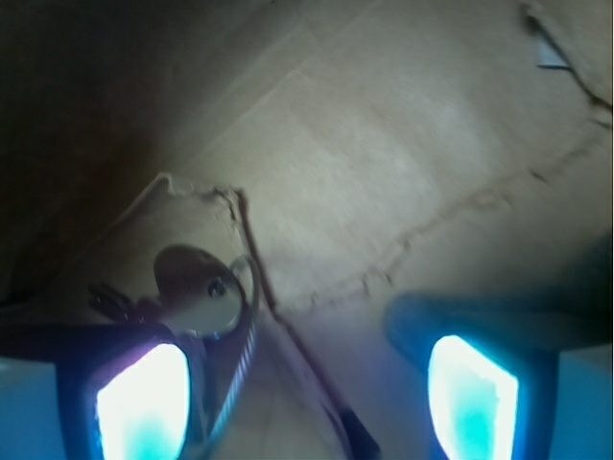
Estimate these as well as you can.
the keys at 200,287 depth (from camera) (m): 0.10
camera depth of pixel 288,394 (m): 0.09
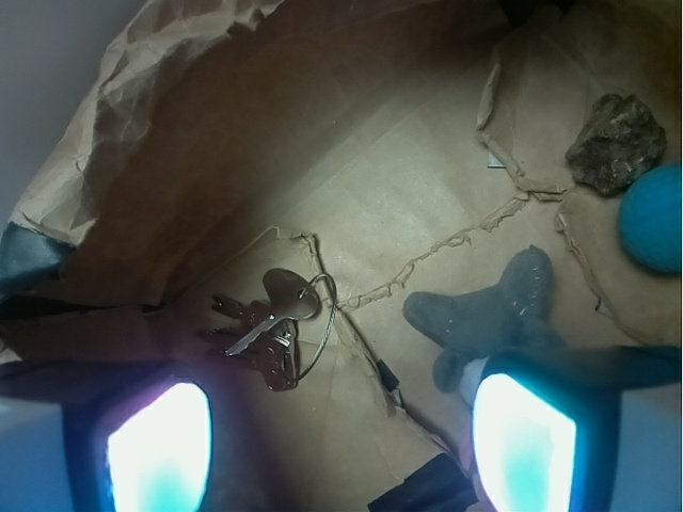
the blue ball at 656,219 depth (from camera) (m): 0.11
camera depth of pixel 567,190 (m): 0.15
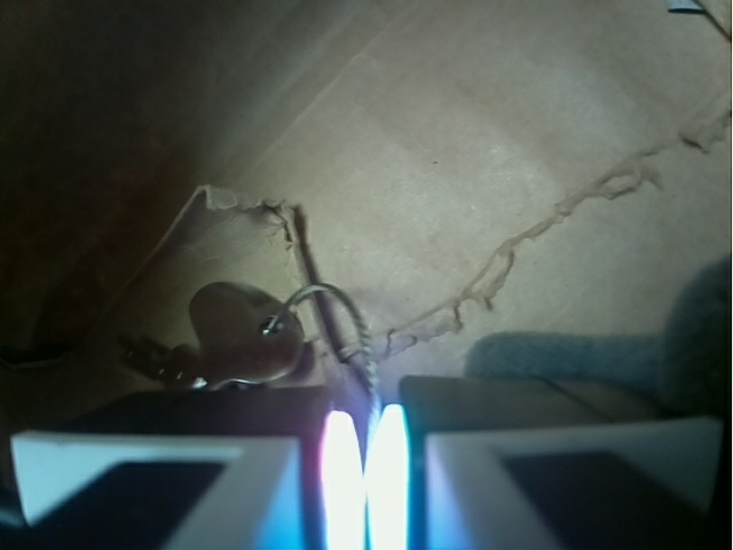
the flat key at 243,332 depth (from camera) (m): 0.09
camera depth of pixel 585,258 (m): 0.07
